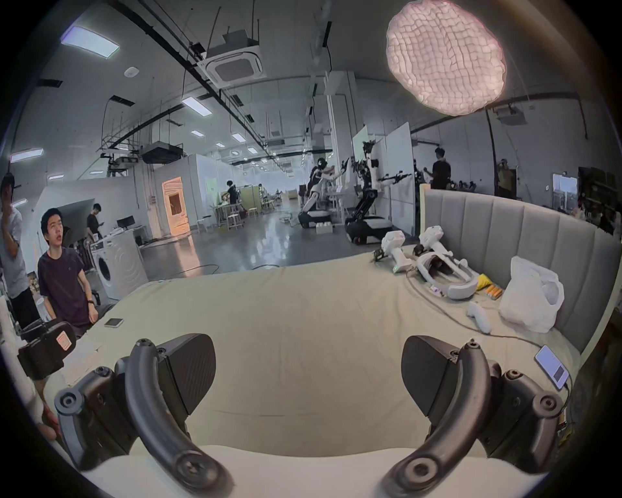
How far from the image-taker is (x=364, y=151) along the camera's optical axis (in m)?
2.391

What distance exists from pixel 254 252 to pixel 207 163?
545.3cm

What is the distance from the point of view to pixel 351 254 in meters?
2.354

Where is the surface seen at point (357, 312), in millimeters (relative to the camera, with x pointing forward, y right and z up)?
(570, 151, -208)

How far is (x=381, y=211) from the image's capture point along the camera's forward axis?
3731 mm

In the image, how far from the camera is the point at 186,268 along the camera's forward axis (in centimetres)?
260.1

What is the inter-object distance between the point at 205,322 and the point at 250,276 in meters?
0.390

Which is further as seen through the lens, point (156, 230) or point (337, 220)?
point (156, 230)

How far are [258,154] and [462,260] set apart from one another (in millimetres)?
7613

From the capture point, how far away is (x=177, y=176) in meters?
5.469

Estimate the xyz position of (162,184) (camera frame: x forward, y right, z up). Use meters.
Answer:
(5.404, -5.890, 2.569)

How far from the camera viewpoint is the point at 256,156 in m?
6.584

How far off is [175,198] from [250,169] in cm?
324.6

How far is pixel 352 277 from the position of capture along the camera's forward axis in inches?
31.66

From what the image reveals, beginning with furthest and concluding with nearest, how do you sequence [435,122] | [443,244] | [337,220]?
[435,122] → [337,220] → [443,244]

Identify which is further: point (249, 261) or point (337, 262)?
point (249, 261)

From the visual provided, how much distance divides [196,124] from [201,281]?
7.407 m

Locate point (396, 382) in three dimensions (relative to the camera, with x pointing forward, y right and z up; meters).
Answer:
(0.307, 0.188, -0.293)

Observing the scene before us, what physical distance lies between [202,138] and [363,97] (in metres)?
6.381

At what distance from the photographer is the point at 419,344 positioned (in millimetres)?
83

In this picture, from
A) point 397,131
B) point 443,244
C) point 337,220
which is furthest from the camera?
point 337,220

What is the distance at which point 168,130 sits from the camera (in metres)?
4.457
